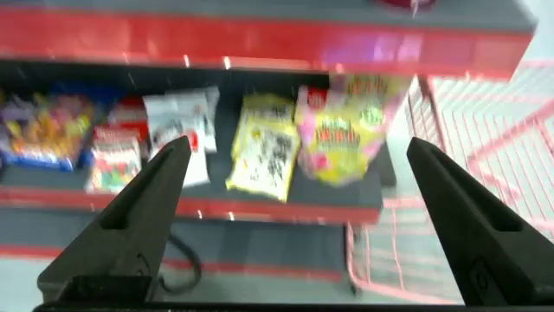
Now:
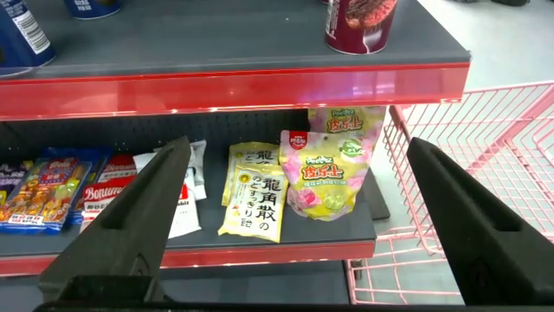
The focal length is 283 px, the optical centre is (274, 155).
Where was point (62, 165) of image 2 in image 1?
[73, 101]
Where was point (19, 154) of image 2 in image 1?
[29, 86]
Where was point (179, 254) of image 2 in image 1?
[186, 203]
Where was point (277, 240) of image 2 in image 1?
[284, 199]
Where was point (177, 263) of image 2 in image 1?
[183, 212]
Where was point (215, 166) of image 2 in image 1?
[226, 117]
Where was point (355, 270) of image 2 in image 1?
[354, 233]
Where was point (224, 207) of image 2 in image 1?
[234, 161]
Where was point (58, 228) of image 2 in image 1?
[71, 166]
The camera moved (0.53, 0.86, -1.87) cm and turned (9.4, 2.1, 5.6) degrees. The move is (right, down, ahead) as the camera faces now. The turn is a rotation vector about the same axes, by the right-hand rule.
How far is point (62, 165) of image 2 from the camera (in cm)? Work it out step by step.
Match in image 1: (73, 101)
Lens distortion: small
Without the rotation = (73, 101) rotated by (-9.4, -2.1, -5.6) degrees = (57, 168)
Parallax in x = 57 − 62 = -5 px, too small to triangulate
Depth ≈ 70.3 cm
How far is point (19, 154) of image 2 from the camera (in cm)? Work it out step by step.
Match in image 1: (29, 86)
Lens distortion: small
Without the rotation = (29, 86) rotated by (-9.4, -2.1, -5.6) degrees = (12, 157)
Parallax in x = 12 − 19 = -7 px, too small to triangulate
Depth ≈ 75.8 cm
